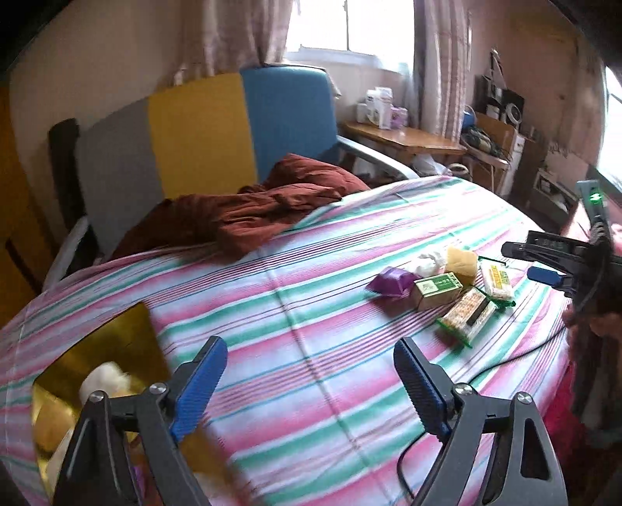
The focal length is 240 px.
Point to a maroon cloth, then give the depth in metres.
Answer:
[253, 210], 0.388 metres

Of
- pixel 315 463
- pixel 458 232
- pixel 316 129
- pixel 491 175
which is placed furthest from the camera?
pixel 491 175

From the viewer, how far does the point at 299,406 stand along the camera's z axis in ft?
0.678

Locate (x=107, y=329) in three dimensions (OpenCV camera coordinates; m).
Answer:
(-0.257, 0.073, 0.217)

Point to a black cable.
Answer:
(505, 362)

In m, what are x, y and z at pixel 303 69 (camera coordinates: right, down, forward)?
(-0.024, -0.849, 0.734)

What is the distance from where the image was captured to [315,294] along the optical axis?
0.314 metres

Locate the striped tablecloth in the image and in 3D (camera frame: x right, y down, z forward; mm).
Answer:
[311,296], at (3, 31, 312)

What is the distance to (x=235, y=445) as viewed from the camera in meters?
0.176

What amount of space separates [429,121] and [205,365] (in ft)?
5.617

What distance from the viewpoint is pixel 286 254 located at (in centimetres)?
37.2

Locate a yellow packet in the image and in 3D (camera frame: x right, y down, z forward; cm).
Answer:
(462, 262), at (22.9, -1.6, 30.7)

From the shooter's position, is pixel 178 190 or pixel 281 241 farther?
pixel 178 190

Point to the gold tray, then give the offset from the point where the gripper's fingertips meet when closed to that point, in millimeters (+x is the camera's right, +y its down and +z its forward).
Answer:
(117, 343), offset (-257, 59, 101)

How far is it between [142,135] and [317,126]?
0.702 m

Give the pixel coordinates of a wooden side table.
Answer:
[404,136]

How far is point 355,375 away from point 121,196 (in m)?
0.980

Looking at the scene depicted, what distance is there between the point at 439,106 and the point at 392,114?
15.51 inches

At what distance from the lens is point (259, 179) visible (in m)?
0.875

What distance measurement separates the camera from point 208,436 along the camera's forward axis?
0.589 ft

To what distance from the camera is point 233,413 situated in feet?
0.655

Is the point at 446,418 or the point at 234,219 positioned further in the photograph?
the point at 234,219

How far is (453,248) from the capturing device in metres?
0.331
